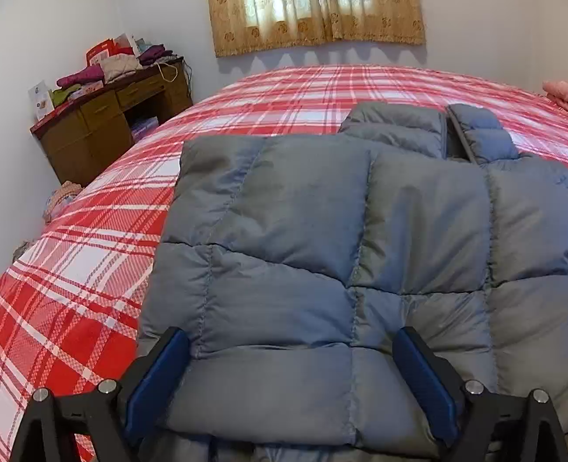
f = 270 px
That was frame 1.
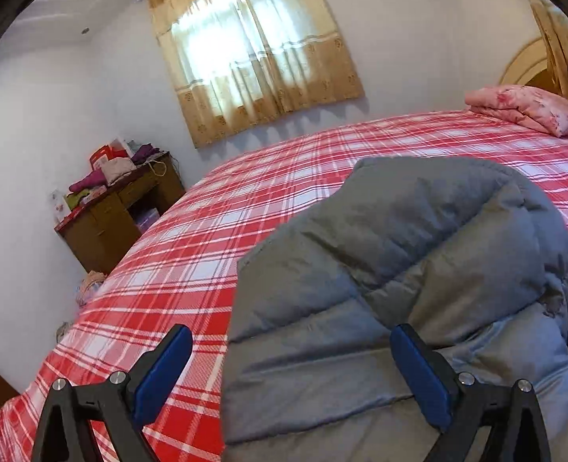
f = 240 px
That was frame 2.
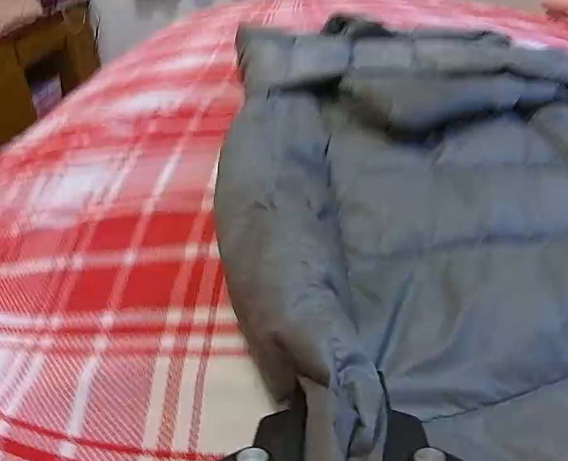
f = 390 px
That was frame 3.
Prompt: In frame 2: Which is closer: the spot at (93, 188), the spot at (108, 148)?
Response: spot at (93, 188)

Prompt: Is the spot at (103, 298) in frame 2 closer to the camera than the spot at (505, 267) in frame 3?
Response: No.

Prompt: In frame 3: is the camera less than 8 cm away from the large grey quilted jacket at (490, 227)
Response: No.

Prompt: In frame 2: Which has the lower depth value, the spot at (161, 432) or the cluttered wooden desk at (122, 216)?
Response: spot at (161, 432)

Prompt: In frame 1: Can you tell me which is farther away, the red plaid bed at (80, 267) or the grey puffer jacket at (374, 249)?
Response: red plaid bed

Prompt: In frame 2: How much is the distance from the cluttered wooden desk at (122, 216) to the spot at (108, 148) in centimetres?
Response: 84.3

